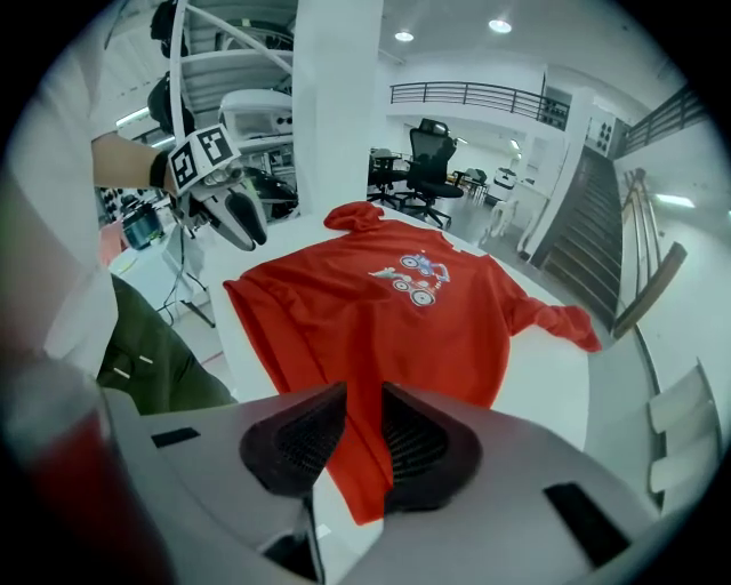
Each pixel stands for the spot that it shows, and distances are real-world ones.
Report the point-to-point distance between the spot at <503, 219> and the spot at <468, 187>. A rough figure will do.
about 3470 millimeters
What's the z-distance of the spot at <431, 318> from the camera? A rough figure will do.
about 236 millimeters
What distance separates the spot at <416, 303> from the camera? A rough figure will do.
about 258 millimeters
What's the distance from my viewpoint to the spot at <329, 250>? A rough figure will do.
about 342 millimeters
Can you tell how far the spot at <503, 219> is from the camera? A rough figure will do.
about 1678 millimeters
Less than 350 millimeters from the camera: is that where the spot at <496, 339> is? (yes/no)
yes
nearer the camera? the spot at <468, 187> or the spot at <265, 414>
the spot at <265, 414>
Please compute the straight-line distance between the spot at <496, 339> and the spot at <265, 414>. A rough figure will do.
about 263 millimeters
